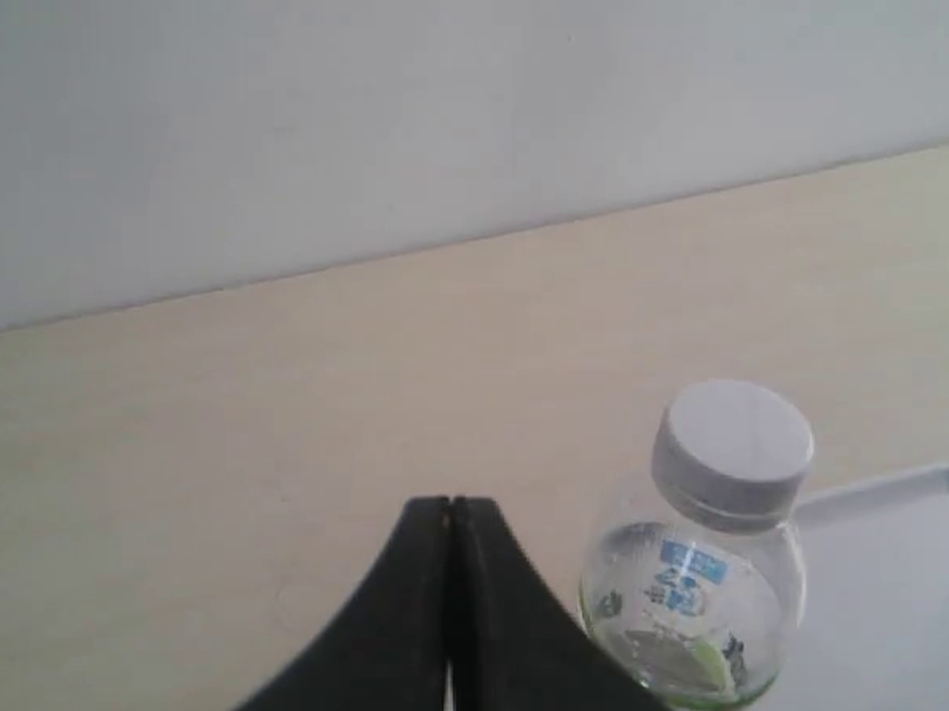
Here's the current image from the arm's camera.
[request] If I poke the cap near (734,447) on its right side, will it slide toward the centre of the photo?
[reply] yes
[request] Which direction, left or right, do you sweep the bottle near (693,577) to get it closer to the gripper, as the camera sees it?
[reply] left
